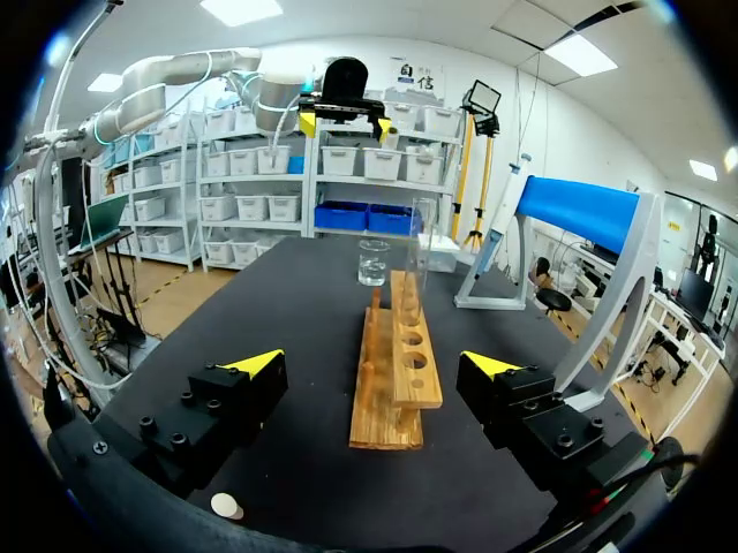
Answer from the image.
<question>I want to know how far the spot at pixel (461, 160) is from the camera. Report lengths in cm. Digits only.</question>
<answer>165.6</answer>
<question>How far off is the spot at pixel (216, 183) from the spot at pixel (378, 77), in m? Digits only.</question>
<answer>2.105</answer>
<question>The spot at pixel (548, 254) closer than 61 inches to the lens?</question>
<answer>No</answer>
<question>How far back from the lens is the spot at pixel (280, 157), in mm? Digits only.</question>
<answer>1707</answer>
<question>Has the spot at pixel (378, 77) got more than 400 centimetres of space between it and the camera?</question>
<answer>No</answer>
